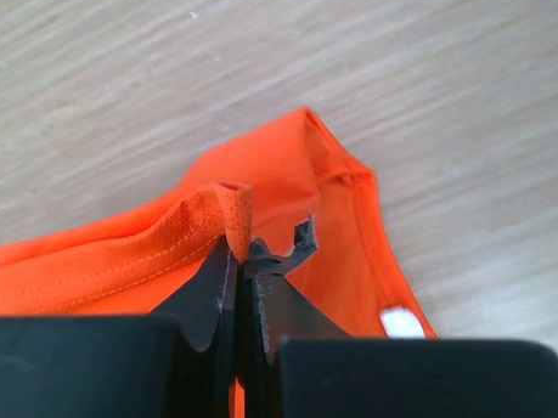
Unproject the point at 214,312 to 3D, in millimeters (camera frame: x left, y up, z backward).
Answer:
(12, -19, -89)

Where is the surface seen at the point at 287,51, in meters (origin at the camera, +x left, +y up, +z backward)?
(-0.005, 0.092, -0.276)

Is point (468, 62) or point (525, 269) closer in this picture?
point (525, 269)

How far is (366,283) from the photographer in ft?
0.77

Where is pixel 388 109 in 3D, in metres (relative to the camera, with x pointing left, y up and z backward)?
(-0.058, 0.053, -0.255)

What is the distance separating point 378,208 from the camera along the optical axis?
24.1cm

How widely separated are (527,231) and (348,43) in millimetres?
135

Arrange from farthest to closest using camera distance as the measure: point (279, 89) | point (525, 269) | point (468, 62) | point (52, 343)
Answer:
point (279, 89) > point (468, 62) > point (525, 269) > point (52, 343)

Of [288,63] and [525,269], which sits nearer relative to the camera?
[525,269]

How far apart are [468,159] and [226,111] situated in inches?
5.30

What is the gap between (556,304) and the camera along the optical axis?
22.1 centimetres

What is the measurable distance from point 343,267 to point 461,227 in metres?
0.06

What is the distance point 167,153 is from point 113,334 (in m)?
0.26

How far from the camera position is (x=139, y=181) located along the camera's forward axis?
0.28 meters

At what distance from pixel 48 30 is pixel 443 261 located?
30.2 centimetres

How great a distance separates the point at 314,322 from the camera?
0.09 m

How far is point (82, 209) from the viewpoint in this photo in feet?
0.95

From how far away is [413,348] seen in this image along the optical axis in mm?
35

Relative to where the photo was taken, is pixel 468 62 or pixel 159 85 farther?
pixel 159 85

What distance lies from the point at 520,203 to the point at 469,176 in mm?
26

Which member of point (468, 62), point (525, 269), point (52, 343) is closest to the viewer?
point (52, 343)

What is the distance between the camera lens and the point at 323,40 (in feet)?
0.89

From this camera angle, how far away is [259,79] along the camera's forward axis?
0.909 ft
